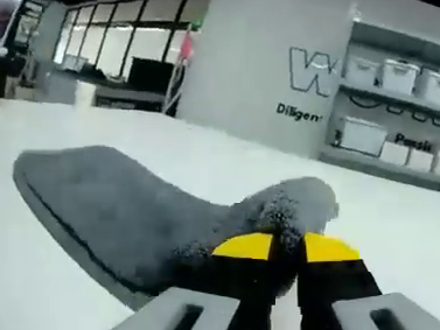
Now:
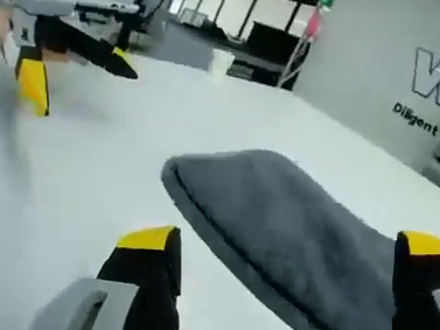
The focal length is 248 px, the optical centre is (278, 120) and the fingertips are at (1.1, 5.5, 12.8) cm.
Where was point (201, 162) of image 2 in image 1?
[39, 159]
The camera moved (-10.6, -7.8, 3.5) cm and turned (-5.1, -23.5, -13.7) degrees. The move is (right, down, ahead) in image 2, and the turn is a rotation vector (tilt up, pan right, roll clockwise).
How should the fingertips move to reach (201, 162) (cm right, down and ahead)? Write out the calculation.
Same point in image 1: (39, 159)
Lens distortion: too large to triangulate
Depth by eye ≈ 26.1 cm
Right of the camera ≈ -8.5 cm
Down from the camera ≈ 4.7 cm
Offset = (right, down, depth) - fingertips = (-8.5, 4.7, 26.1) - (1.1, 5.5, 12.8) = (-9.6, -0.8, 13.3) cm
Between the fingers? no
